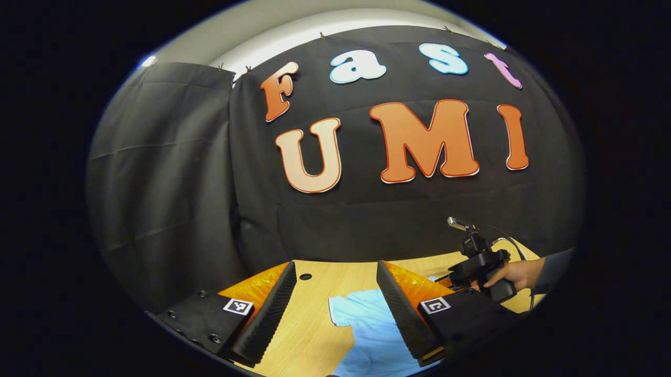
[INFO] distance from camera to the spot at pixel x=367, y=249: 0.670 m.
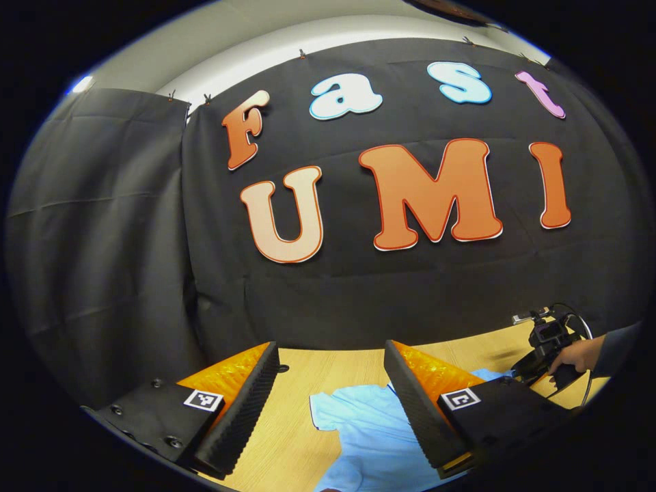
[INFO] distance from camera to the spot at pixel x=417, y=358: 0.111 m.
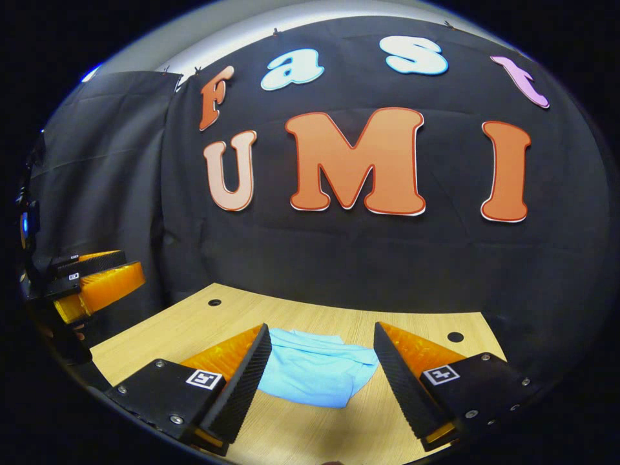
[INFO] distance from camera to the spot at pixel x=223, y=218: 0.698 m.
